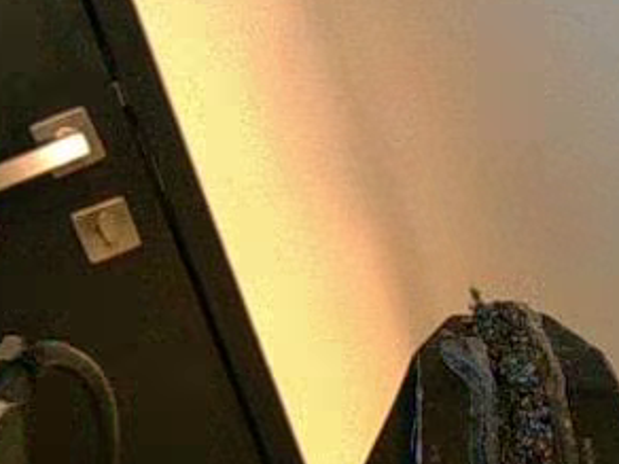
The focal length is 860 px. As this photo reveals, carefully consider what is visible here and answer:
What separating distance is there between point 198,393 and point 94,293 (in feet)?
0.478

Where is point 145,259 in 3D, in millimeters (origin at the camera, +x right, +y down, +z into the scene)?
(-153, 26, 837)

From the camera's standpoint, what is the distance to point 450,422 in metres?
0.082

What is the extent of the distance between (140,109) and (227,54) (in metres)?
0.098

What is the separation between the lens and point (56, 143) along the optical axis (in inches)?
30.96

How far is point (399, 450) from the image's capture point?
0.082m

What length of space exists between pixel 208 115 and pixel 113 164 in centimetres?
9.9

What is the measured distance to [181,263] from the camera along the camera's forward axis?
850 millimetres

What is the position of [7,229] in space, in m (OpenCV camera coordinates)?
(-0.262, -0.002, 0.788)

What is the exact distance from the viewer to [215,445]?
2.935ft

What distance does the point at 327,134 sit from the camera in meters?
0.878

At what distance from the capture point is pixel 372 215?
882mm

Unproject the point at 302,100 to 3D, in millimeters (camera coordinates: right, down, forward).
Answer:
(-6, -131, 865)

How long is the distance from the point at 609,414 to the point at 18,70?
0.754m

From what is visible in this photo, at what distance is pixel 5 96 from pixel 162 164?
0.144 m

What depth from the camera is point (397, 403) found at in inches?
3.46

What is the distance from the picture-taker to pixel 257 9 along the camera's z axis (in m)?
0.833

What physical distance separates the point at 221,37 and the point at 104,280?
25.3cm
